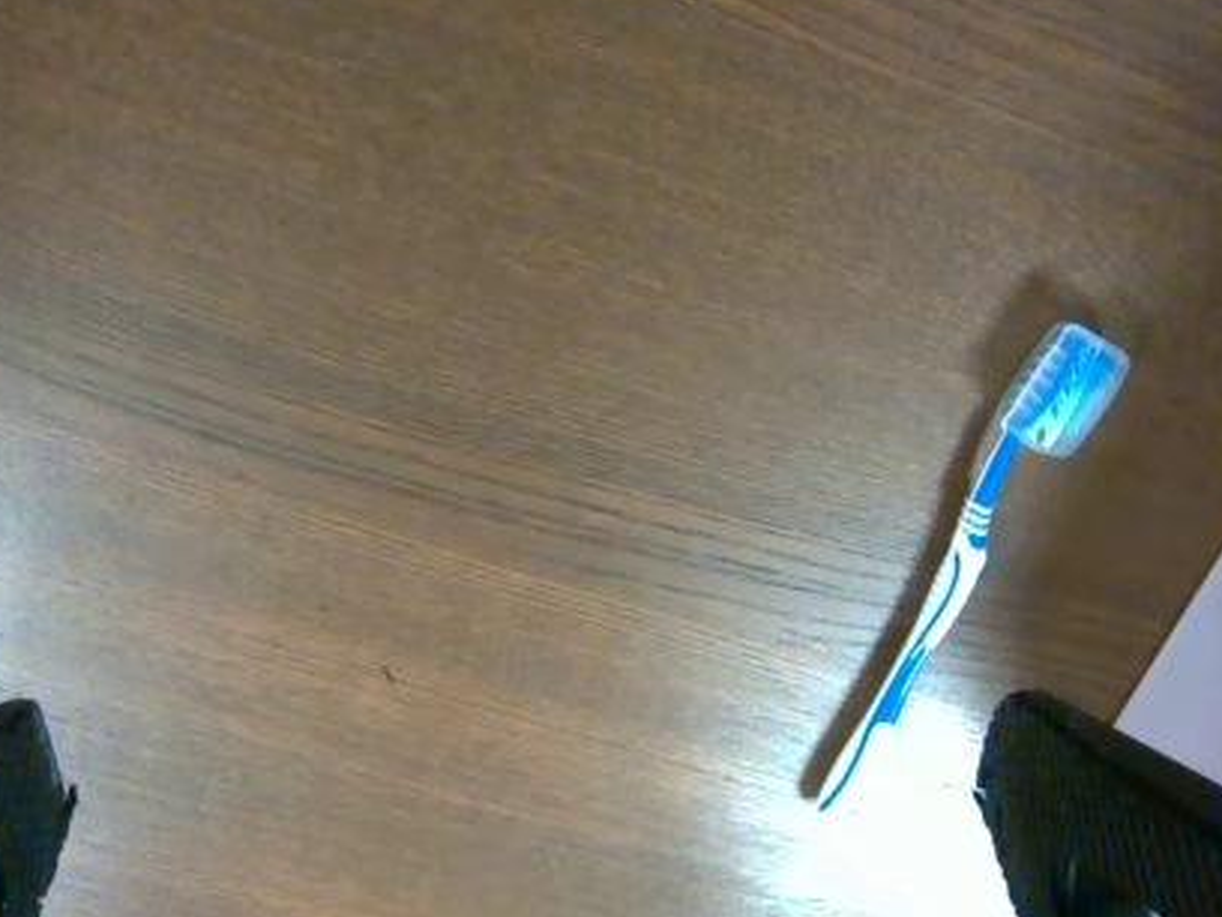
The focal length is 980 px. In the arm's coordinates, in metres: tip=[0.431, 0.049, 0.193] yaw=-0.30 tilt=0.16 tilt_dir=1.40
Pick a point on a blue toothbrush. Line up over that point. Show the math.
Blue toothbrush: at (1064, 385)
Spot straight below the gripper: (545, 319)
Offset right in the image ≈ 0.149 m
Offset up in the image ≈ -0.015 m
Image right, in the arm's axes = (cos(yaw), sin(yaw)) = (cos(-0.30), sin(-0.30)) = (0.955, -0.296)
Image up, in the arm's axes = (-sin(yaw), cos(yaw)) = (0.296, 0.955)
Move = offset right × image right + offset up × image up = 0.149 × (0.955, -0.296) + (-0.015) × (0.296, 0.955) = (0.138, -0.058) m
New position = tip + move = (0.431, 0.049) + (0.138, -0.058) = (0.569, -0.009) m
Distance to move = √(0.138² + (-0.058)²) = 0.150 m
Lined up before moving (within 0.02 m)? 0.150 ≥ 0.02, so no
